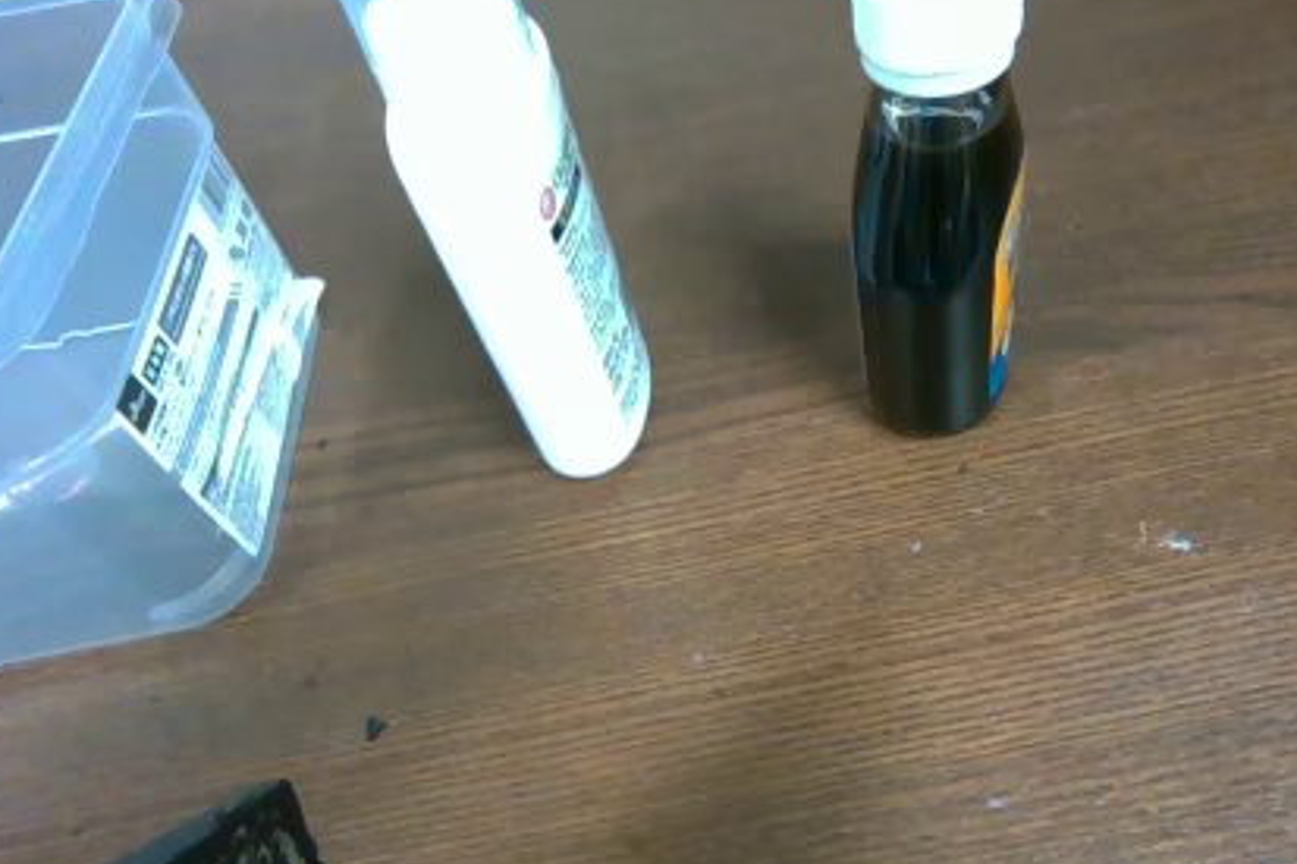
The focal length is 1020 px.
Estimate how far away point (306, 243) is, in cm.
32.7
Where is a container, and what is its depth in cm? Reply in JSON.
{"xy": [64, 325], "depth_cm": 19.6}
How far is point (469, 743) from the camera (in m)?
0.22
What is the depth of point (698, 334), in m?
0.28
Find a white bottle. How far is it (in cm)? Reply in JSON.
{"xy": [482, 139], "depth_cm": 18.4}
